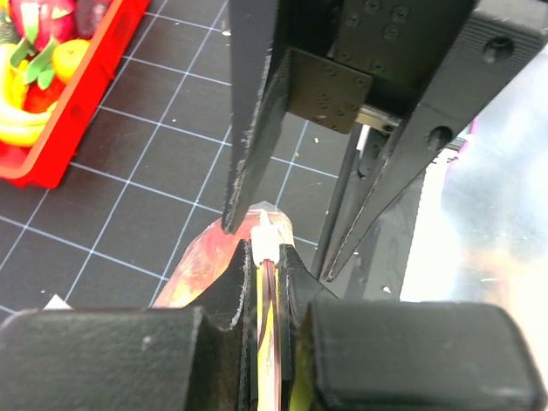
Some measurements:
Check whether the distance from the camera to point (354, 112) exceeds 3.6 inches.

Yes.

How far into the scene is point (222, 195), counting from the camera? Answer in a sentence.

Point (222, 195) sits about 19.1 inches away.

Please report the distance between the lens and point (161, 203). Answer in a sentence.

Its depth is about 19.1 inches.

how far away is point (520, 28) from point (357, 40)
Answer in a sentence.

It's about 2.2 inches.

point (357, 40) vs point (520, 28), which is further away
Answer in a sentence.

Point (357, 40) is more distant.

